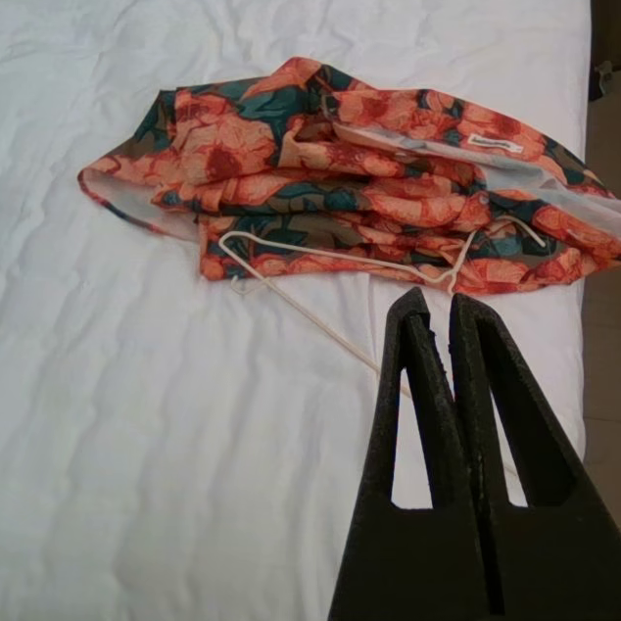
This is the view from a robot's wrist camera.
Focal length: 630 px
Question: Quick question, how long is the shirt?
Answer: Somewhere around 0.539m.

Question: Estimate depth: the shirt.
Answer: Maybe 0.625m.

